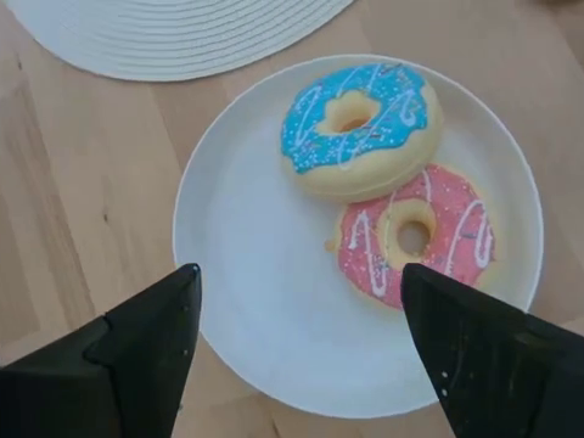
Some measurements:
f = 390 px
In the direction the gripper is pointing, how far off is the white plate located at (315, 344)?
Options: 10 mm | 91 mm | 43 mm | 21 mm
-> 91 mm
What is the two-direction offset between the gripper axis and the larger blue donut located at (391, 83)?
Options: 47 mm to the left, 50 mm up | 47 mm to the right, 50 mm down | 47 mm to the left, 50 mm down | 47 mm to the right, 50 mm up
-> 47 mm to the right, 50 mm up
Find the left/right offset of the white plate relative to the tips of the gripper. Use mm.
-> 14 mm to the right
